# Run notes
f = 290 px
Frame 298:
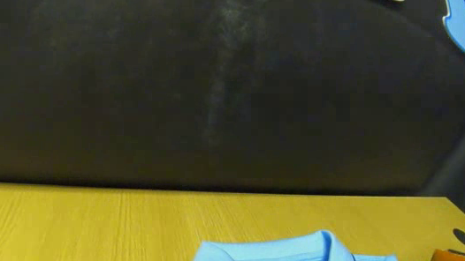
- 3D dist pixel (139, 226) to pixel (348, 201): 290mm
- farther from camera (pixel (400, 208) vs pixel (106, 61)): pixel (400, 208)
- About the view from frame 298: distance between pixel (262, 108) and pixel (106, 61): 156mm
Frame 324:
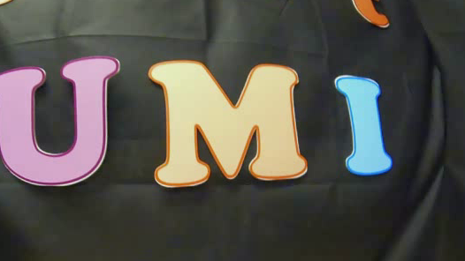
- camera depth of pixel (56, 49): 536mm
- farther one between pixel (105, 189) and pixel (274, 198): pixel (274, 198)
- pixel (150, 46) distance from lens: 594mm
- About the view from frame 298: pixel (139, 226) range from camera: 228mm
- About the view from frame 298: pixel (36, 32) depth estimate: 181mm
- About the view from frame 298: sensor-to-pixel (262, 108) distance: 288mm
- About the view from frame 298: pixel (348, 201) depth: 370mm
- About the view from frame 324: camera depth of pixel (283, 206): 607mm
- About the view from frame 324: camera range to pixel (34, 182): 471mm
